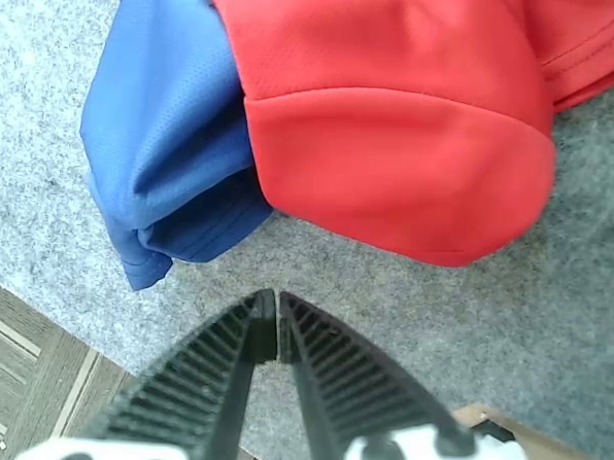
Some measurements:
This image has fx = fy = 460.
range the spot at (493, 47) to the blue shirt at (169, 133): 4.3 inches.
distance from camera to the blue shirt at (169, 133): 5.5 inches.
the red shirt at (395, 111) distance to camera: 5.7 inches.
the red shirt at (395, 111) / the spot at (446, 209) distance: 1.6 inches.
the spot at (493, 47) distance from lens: 6.1 inches.
